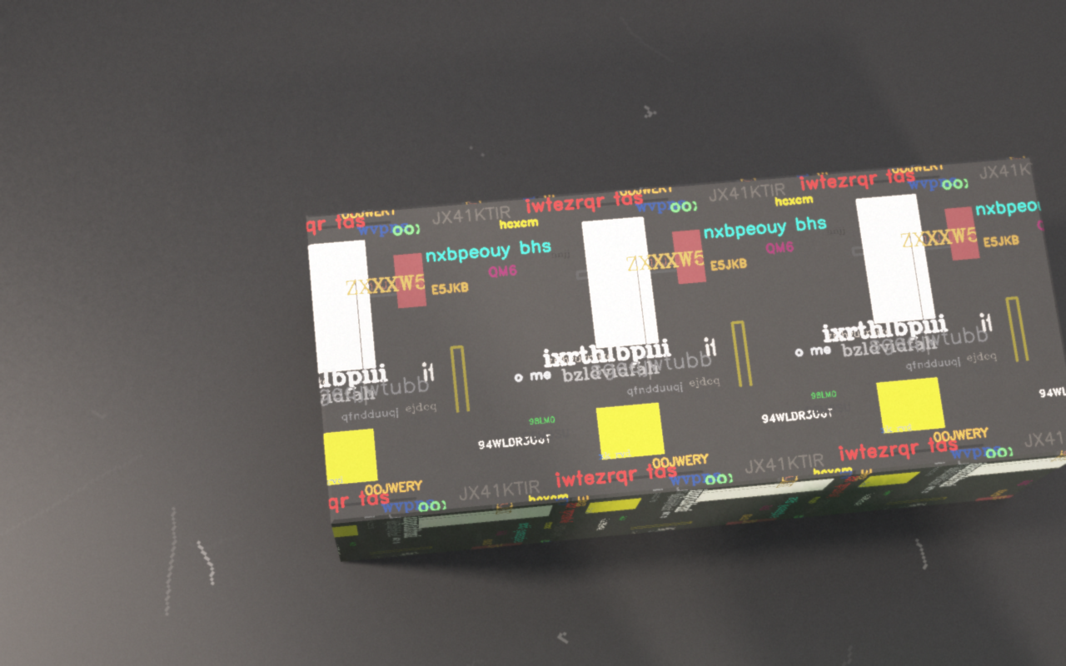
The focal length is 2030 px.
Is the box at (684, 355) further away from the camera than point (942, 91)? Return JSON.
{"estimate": false}
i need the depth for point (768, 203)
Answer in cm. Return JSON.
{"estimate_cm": 50.7}
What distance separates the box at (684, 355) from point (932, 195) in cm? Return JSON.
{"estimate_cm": 7.6}
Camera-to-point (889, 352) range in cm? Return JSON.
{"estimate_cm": 49.9}
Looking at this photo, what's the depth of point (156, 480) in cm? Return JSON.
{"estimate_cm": 54.7}
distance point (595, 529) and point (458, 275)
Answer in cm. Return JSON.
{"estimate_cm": 8.2}
